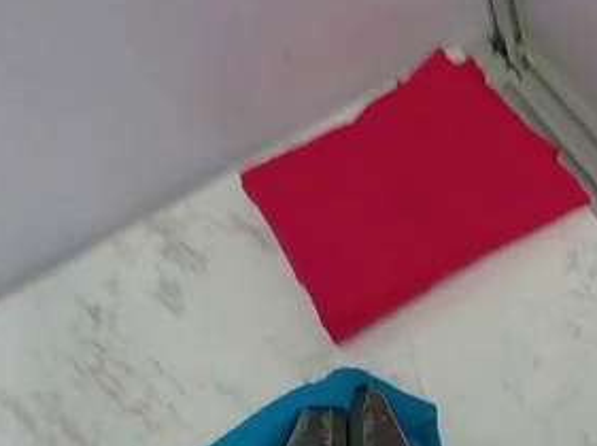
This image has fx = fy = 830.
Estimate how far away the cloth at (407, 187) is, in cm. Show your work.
True size ≈ 24.3 cm
Edge pixels: (287, 258), (522, 121)
Size in the image = √((522 - 287)² + (258 - 121)²) = 272 px
Depth = focal length × true size / size in the image = 830 × 24.3 / 272 = 74.2 cm
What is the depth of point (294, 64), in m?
0.81
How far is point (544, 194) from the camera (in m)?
0.70
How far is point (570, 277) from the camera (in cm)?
67.5
